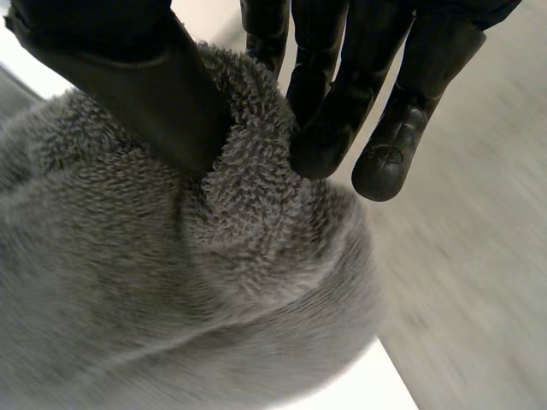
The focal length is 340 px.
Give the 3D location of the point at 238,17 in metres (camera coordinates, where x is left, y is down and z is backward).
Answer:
(0.080, -0.455, -0.823)

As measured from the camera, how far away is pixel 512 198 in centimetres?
50.2

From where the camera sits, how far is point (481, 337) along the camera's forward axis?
497 mm

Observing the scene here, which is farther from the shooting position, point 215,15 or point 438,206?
point 215,15

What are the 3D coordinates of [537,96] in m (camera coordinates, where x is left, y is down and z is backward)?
(-0.402, -0.160, -0.503)

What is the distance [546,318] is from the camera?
1.518 ft

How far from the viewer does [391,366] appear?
1.783 ft

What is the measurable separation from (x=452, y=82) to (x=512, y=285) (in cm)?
33.9

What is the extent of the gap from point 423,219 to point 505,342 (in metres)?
0.209

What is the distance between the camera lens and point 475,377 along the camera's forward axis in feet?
1.622

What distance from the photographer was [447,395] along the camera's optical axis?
0.510 metres

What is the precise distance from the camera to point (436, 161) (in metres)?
0.565

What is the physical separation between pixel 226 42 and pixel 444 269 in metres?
0.723

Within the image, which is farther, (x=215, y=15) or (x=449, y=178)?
(x=215, y=15)

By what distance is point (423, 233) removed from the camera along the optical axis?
0.560 metres

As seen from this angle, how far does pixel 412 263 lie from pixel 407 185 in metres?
0.133

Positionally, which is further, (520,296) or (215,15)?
(215,15)

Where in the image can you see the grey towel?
[214, 283]
